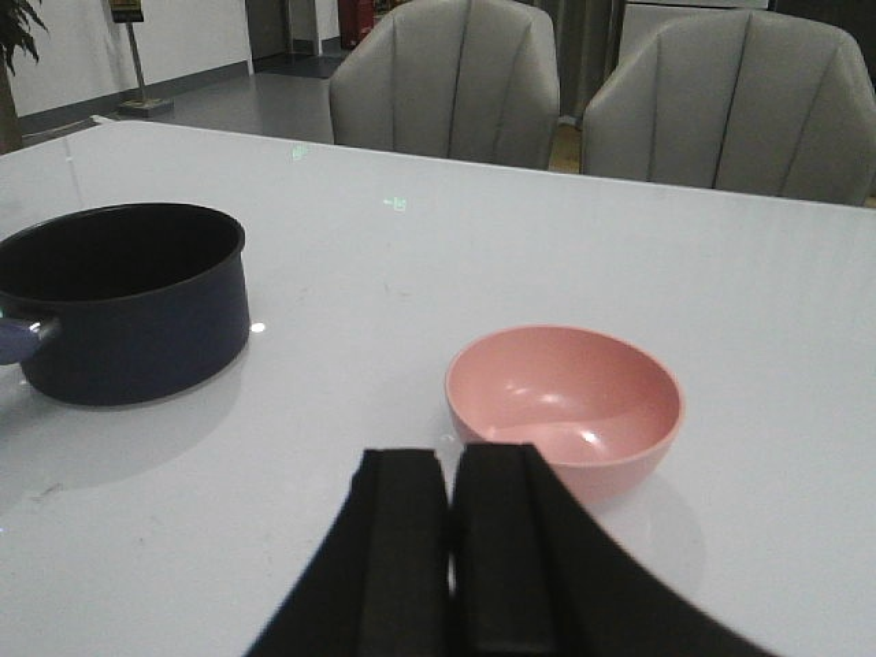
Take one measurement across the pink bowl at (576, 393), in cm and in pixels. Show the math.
Real size: about 13.4 cm
Edges: (465, 349), (663, 454)
Apparent size = sqrt((663 - 465)^2 + (454 - 349)^2) = 224 px
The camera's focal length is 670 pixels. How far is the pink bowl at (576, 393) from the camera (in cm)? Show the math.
Distance = focal length * real size / apparent size = 670 * 13.4 / 224 = 40.1 cm
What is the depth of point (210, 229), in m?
0.547
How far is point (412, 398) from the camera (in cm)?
47.1
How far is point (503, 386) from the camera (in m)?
0.435
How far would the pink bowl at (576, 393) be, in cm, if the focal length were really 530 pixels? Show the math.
Distance = focal length * real size / apparent size = 530 * 13.4 / 224 = 31.7 cm
